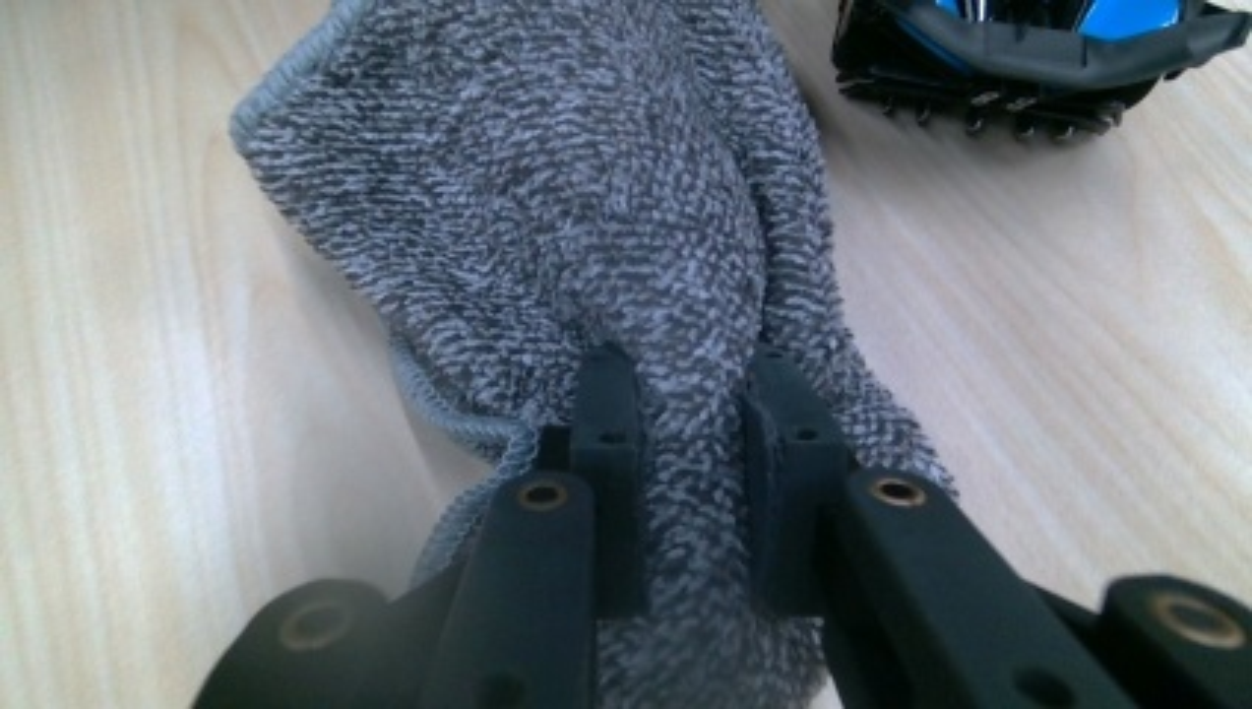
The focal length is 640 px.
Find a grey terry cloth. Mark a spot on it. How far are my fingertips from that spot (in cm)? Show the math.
Where the fingertips would meet: at (675, 391), depth ≈ 11.2 cm
Grey terry cloth: at (535, 158), depth ≈ 9.9 cm
Forward = object depth - fingertip depth = 9.9 - 11.2 = -1.3 cm
Right of the fingertips ≈ -2.2 cm
Down from the fingertips ≈ -3.7 cm
Total distance = √(forward² + right² + down²) = √((-1.3)² + (-2.2)² + (-3.7)²) = 4.5 cm
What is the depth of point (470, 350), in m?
0.095
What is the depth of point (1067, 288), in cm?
13.4
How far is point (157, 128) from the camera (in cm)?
15.7
